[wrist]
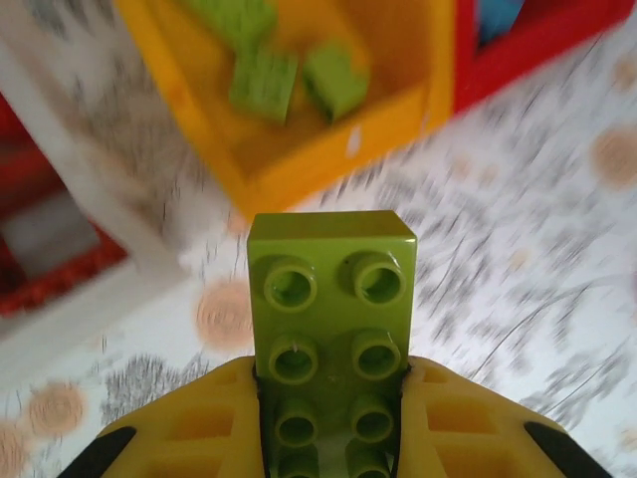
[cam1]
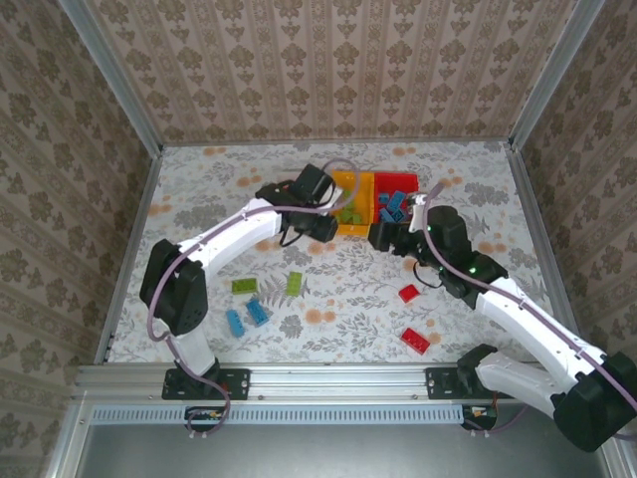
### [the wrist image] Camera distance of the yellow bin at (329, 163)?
Roughly 19.0 centimetres.

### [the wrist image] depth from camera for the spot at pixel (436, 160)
Roughly 23.4 centimetres.

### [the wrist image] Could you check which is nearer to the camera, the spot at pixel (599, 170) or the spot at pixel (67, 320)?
The spot at pixel (67, 320).

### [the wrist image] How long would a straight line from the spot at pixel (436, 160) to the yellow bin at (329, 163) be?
Roughly 8.0 centimetres.

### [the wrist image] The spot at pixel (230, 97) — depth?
Roughly 20.2 centimetres.

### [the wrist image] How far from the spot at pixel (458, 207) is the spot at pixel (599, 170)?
Roughly 9.8 centimetres.

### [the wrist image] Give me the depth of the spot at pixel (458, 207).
Roughly 23.4 centimetres.

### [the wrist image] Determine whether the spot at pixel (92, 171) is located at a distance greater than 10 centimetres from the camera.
Yep.

